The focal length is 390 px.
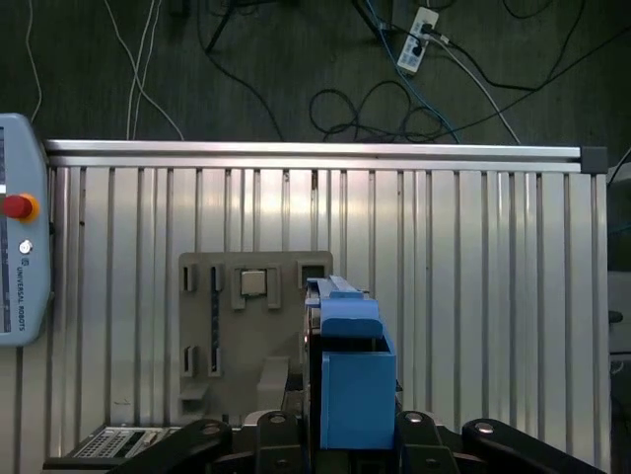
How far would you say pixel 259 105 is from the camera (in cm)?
139.8

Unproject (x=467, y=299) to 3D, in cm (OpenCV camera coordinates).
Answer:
(21.6, 8.1, 54.5)

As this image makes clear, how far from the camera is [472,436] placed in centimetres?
10.9

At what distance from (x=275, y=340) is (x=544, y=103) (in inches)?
55.96

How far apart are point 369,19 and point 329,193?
1.111m

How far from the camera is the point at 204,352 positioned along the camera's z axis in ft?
1.708

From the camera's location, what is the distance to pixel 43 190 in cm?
49.8

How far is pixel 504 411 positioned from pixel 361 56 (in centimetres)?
125.4

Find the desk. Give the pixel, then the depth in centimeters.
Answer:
[473, 297], 54.5 centimeters

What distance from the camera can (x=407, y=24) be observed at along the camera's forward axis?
139.3cm

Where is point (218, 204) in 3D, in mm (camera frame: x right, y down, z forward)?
(-131, -50, 540)

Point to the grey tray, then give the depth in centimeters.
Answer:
[198,327], 52.3 centimeters

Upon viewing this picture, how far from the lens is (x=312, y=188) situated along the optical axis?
1.789 ft

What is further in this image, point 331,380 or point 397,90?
point 397,90

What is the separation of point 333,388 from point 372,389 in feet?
0.035

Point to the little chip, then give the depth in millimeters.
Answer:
(254, 282), 520 millimeters

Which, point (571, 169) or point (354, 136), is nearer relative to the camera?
point (571, 169)

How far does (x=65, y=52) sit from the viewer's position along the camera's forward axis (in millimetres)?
1402

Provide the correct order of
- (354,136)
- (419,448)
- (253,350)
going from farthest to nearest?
(354,136), (253,350), (419,448)

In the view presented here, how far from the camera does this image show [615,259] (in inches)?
55.00
